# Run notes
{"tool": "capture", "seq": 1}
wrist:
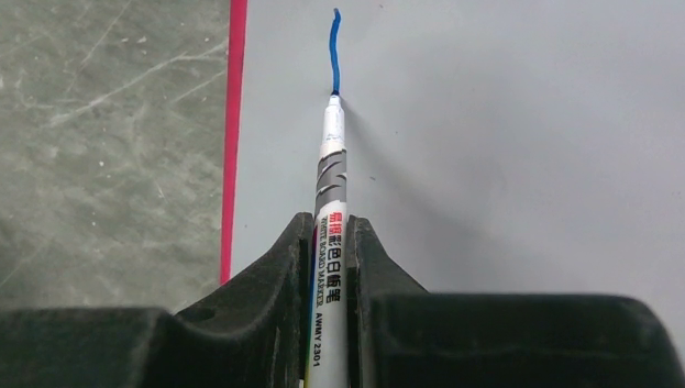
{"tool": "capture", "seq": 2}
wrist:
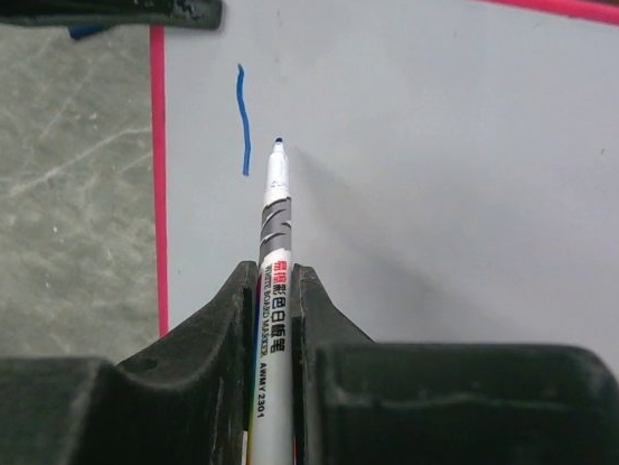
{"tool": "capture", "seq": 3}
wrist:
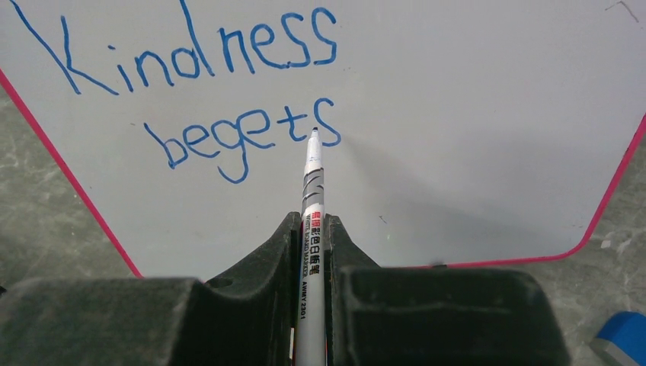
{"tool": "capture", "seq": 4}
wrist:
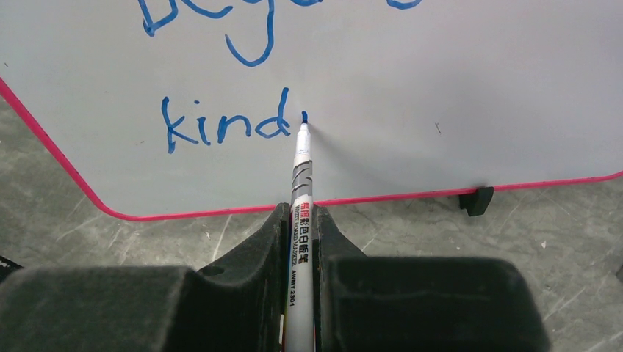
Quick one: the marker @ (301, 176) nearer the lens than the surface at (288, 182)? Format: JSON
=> {"answer": true}
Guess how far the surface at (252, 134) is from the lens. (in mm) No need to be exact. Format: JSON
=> {"answer_mm": 194}
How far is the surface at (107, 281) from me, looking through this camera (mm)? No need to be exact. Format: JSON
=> {"answer_mm": 34}
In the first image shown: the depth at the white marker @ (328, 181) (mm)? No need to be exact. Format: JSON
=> {"answer_mm": 153}
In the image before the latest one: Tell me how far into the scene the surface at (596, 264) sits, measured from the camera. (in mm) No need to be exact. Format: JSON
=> {"answer_mm": 329}
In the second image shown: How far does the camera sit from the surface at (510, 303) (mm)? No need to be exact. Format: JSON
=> {"answer_mm": 293}
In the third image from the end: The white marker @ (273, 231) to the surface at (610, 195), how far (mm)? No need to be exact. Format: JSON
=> {"answer_mm": 186}
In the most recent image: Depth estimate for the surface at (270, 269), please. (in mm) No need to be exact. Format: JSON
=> {"answer_mm": 82}
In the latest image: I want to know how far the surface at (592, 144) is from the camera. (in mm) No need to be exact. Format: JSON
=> {"answer_mm": 228}
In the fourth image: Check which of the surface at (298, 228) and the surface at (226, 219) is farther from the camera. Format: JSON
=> {"answer": "surface at (226, 219)"}
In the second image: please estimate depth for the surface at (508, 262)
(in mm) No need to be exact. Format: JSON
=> {"answer_mm": 272}
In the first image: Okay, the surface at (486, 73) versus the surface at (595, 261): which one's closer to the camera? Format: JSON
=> {"answer": "surface at (486, 73)"}
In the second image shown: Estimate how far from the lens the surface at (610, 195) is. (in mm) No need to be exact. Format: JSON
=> {"answer_mm": 243}
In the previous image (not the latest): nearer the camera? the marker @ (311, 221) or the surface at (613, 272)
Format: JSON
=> {"answer": "marker @ (311, 221)"}
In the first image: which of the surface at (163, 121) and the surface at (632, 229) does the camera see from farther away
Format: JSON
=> {"answer": "surface at (163, 121)"}
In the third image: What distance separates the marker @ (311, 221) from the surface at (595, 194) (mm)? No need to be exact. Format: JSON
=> {"answer_mm": 251}
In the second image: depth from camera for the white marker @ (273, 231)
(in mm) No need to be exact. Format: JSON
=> {"answer_mm": 152}
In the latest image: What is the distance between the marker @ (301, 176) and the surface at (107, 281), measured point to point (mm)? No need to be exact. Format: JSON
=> {"answer_mm": 122}
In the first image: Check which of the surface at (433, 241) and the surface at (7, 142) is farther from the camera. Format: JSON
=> {"answer": "surface at (7, 142)"}
